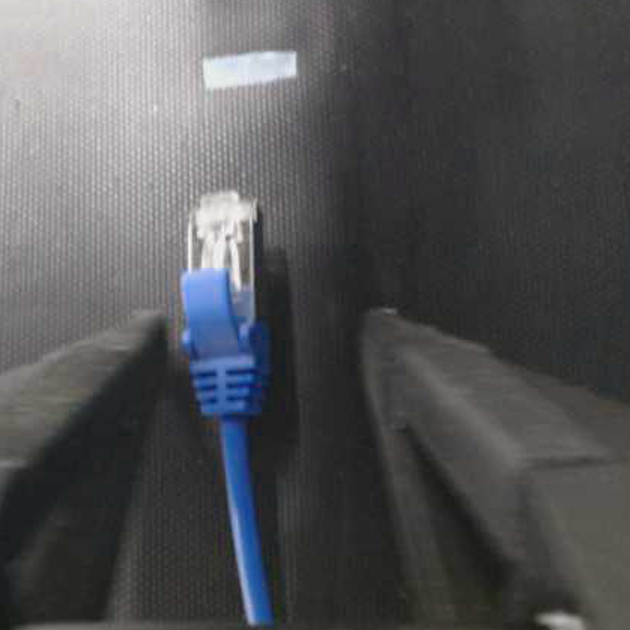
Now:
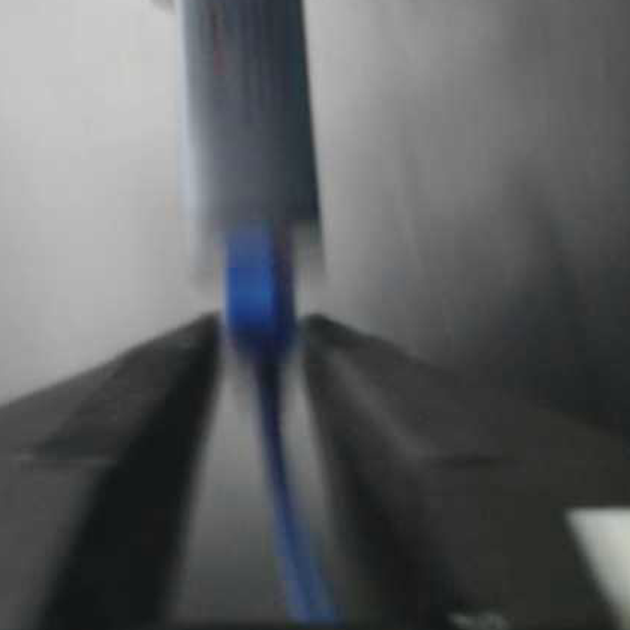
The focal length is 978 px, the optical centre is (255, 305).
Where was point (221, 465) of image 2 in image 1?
[91, 228]
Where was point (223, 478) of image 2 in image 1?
[92, 247]
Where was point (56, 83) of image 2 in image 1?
out of view
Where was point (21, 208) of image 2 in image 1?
out of view
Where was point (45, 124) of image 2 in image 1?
out of view
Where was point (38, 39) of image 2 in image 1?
out of view
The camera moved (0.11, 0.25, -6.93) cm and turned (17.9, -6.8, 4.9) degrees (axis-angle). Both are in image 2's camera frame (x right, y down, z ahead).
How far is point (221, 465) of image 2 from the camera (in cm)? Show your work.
Same point in image 1: (91, 228)
Lens distortion: small
Corrected for the turn = (91, 228) rotated by (-17.9, 6.8, -4.9) degrees = (214, 547)
Disparity in y = 547 - 465 = 82 px
Pixels from centre = 547 - 305 = 242 px
Depth = (focal length * move down - pixels from centre * move ahead) / disparity = (978 * 0.25 - 242 * (-6.93)) / 82 = (244.5 - (-1677.06)) / 82 = 1921.56 / 82 = 23.4 cm
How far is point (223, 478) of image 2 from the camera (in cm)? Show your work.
Same point in image 1: (92, 247)
Lens distortion: small
Corrected for the turn = (92, 247) rotated by (-17.9, 6.8, -4.9) degrees = (216, 566)
Disparity in y = 566 - 478 = 88 px
Pixels from centre = 566 - 305 = 261 px
Depth = (focal length * move down - pixels from centre * move ahead) / disparity = (978 * 0.25 - 261 * (-6.93)) / 88 = (244.5 - (-1808.73)) / 88 = 2053.23 / 88 = 23.3 cm
